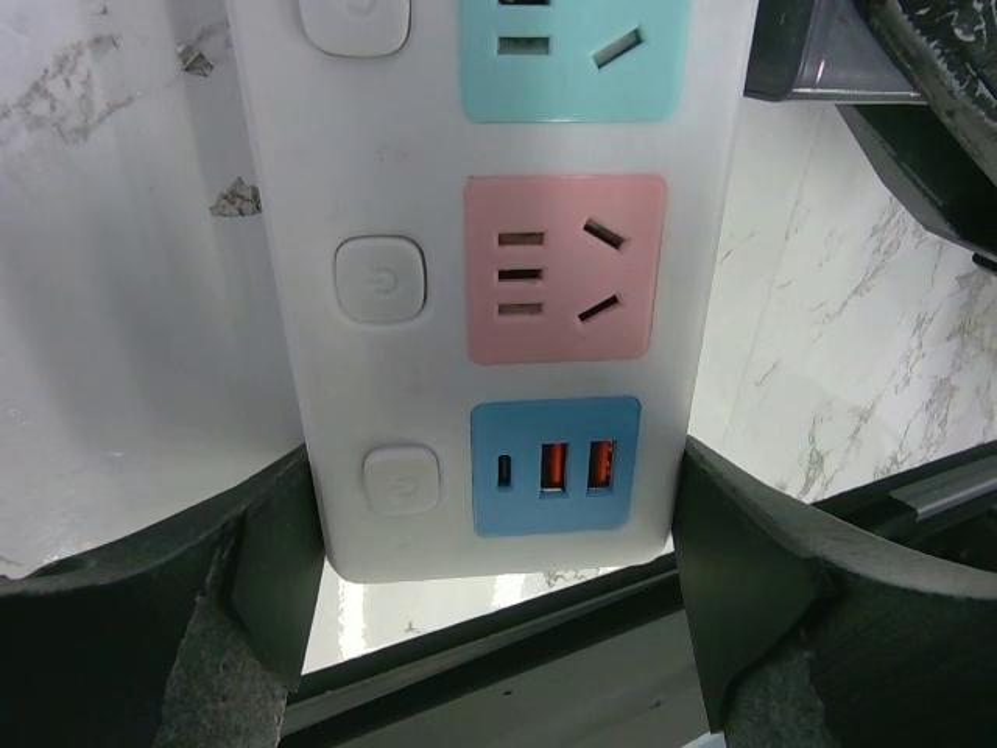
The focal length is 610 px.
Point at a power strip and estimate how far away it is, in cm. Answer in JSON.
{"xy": [493, 175], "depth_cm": 9.5}
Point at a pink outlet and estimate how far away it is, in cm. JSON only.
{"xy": [563, 248], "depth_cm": 10.2}
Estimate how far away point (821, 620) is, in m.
0.08
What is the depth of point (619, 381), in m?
0.12
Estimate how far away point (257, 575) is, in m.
0.10
